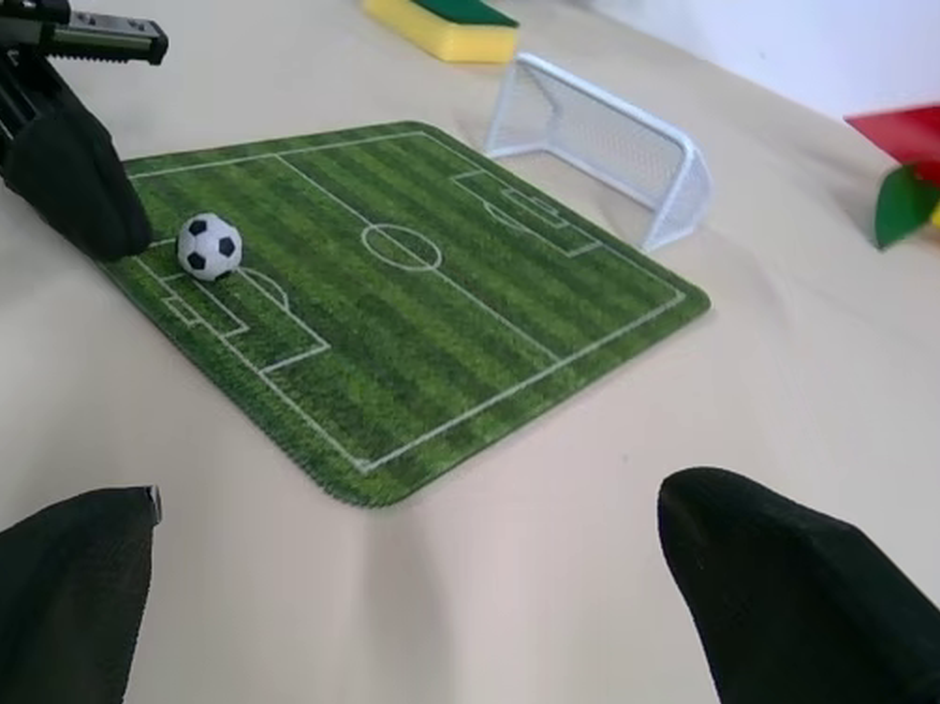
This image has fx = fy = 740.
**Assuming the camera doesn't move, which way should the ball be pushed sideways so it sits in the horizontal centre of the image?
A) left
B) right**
B

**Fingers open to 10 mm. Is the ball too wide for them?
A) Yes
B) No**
A

